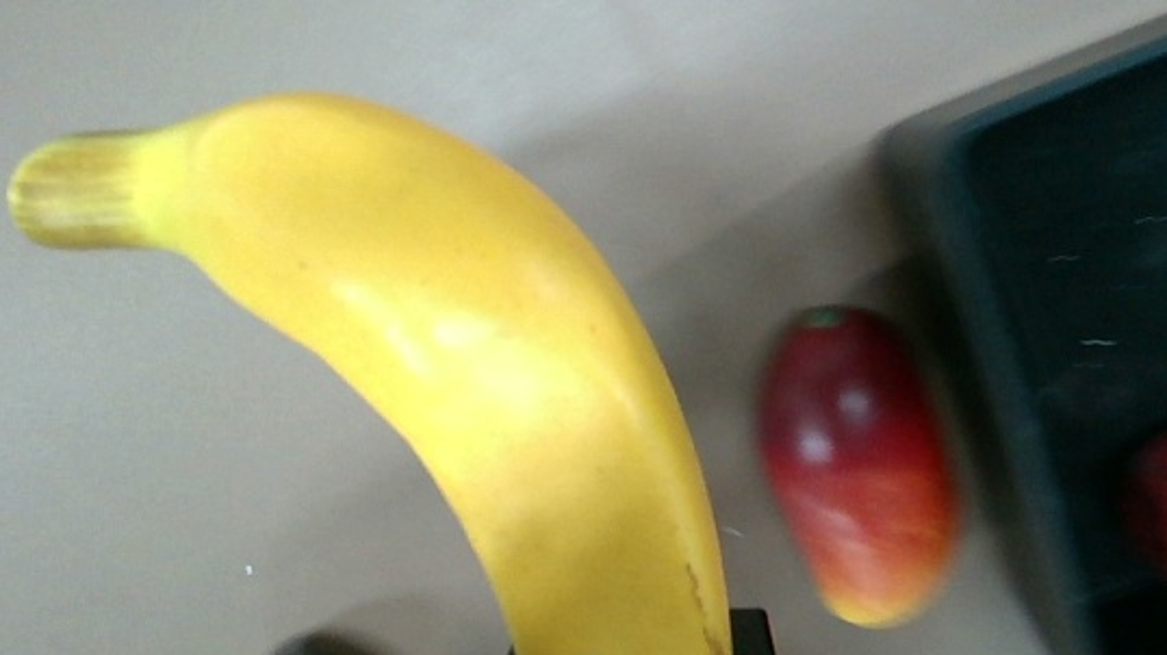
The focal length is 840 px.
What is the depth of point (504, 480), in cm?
11.1
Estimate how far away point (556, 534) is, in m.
0.113
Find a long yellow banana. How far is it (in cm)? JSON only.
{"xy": [358, 226], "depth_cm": 10.7}
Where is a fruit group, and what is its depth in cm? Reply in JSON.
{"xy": [851, 439], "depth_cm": 26.8}
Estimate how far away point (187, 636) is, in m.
0.333
